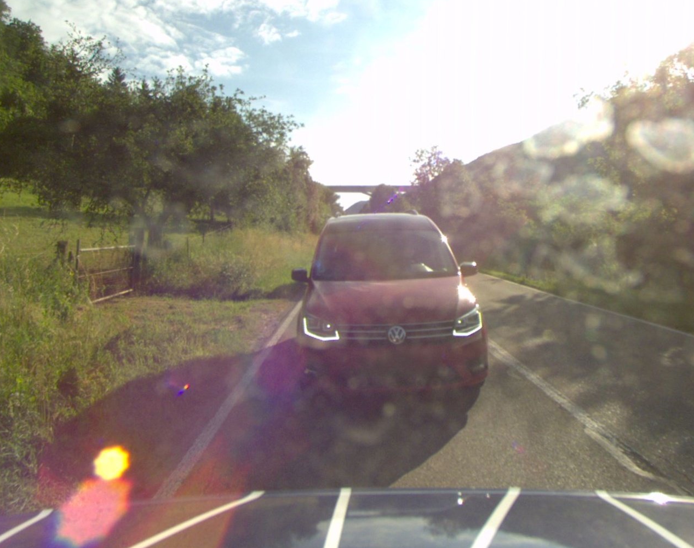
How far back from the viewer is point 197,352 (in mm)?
6862

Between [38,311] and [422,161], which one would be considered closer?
[38,311]

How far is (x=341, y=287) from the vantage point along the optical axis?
238 inches

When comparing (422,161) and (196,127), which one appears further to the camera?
(422,161)

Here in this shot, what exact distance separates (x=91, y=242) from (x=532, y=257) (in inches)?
811

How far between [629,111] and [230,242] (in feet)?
54.7

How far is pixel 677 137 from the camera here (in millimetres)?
11611

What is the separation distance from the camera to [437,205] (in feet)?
165

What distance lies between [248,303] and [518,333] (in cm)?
718

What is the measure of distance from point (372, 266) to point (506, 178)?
963 inches

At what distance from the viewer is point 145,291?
42.4ft

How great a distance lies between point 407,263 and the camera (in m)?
6.24

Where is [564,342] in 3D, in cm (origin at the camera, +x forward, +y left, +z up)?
(732, -315, -98)

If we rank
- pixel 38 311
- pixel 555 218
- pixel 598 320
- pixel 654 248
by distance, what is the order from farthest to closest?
1. pixel 555 218
2. pixel 654 248
3. pixel 598 320
4. pixel 38 311

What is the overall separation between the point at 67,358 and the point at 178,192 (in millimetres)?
10681

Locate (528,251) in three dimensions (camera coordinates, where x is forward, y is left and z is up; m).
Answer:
(23.42, -8.52, 1.13)

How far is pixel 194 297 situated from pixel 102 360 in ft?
22.4

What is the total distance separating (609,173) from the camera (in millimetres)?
20495

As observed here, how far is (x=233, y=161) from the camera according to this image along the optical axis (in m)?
16.1

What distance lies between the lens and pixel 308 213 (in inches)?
2349

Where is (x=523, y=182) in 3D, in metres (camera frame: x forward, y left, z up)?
(27.73, -9.93, 5.17)

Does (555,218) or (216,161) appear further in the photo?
(555,218)

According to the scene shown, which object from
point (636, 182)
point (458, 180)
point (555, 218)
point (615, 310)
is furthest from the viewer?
point (458, 180)
